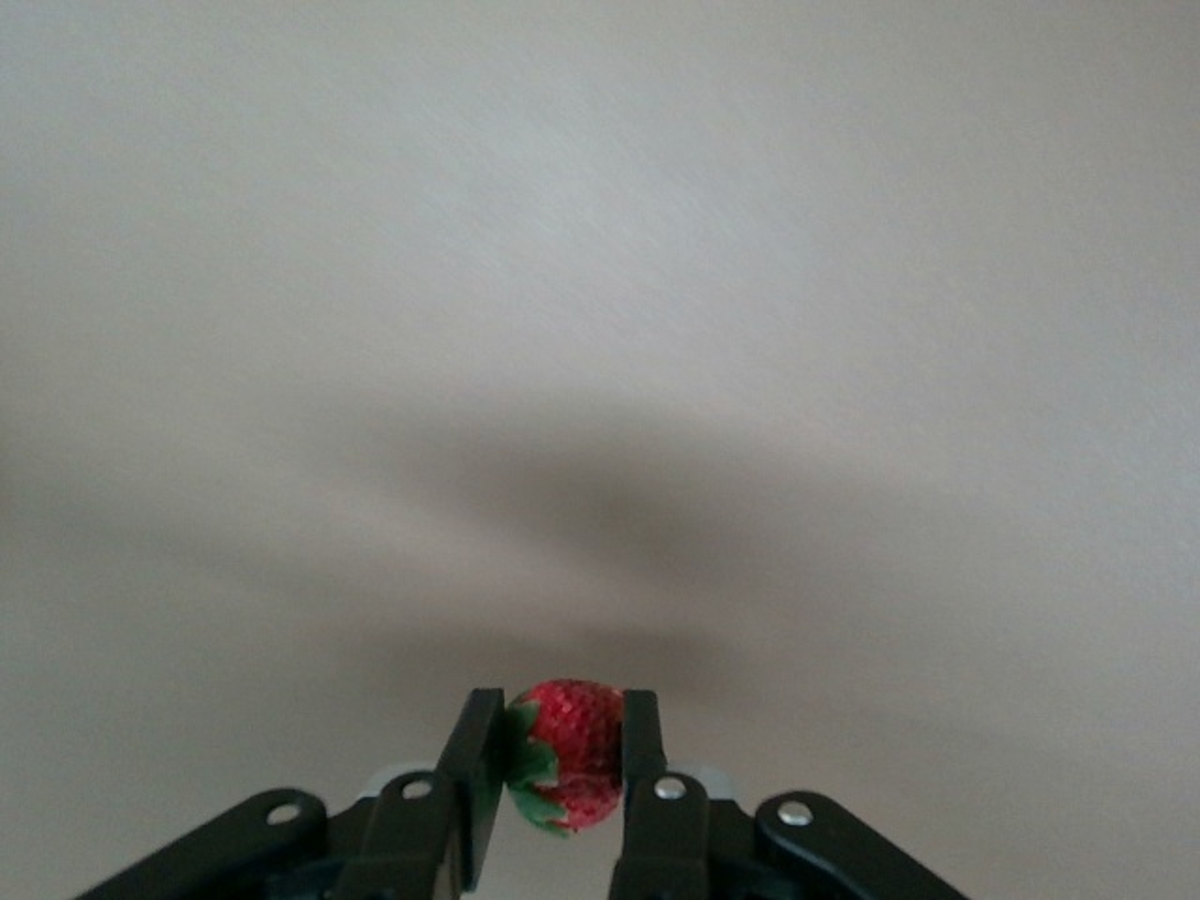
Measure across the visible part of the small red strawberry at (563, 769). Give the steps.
Physical span ≈ 3.1 cm
Opposite edges: (563, 679), (563, 835)
Span in the image = 835 - 679 = 156 px
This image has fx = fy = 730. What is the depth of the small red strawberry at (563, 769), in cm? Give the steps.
Depth = focal length × physical span / span in the image = 730 × 3.1 / 156 = 14.5 cm
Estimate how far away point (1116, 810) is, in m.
0.262
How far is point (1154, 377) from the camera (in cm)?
23.6
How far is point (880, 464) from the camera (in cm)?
24.3
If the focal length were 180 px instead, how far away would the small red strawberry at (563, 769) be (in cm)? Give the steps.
Depth = focal length × physical span / span in the image = 180 × 3.1 / 156 = 3.6 cm
